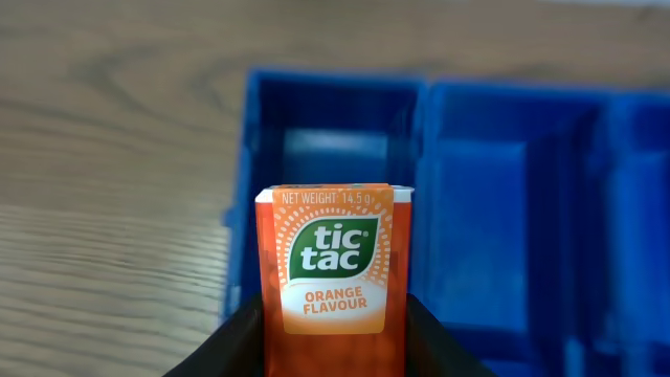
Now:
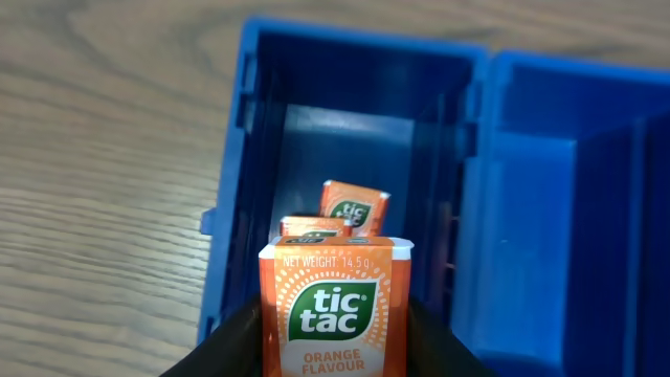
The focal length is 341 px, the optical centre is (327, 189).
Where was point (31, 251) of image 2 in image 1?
[80, 260]
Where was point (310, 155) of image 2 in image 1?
[304, 169]
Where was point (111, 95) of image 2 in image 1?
[142, 130]
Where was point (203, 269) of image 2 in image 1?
[223, 268]
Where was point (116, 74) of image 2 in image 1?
[145, 113]
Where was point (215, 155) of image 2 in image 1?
[227, 174]
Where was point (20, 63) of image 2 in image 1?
[70, 109]
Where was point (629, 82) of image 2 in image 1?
[535, 98]
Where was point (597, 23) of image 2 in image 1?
[532, 51]
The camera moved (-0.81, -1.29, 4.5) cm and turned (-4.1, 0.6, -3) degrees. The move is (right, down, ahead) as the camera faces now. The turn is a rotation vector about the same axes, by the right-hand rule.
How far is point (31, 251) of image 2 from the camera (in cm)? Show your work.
Match in image 1: (80, 260)
Lens distortion: small
Corrected for the turn = (80, 260) rotated by (4.1, -0.6, 3) degrees = (75, 222)
Shift in x = 75 - 31 = 44 px
Pixels from centre = 75 - 327 = -252 px
Depth = (focal length * move right - pixels from centre * move ahead) / shift = (341 * (-0.81) - (-252) * 4.5) / 44 = (-276.21 - (-1134)) / 44 = 857.79 / 44 = 19.5 cm
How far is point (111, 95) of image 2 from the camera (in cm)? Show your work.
Match in image 1: (142, 130)
Lens distortion: small
Corrected for the turn = (142, 130) rotated by (4.1, -0.6, 3) degrees = (138, 94)
Shift in x = 138 - 111 = 27 px
Pixels from centre = 138 - 327 = -189 px
Depth = (focal length * move right - pixels from centre * move ahead) / shift = (341 * (-0.81) - (-189) * 4.5) / 27 = (-276.21 - (-850.5)) / 27 = 574.29 / 27 = 21.3 cm
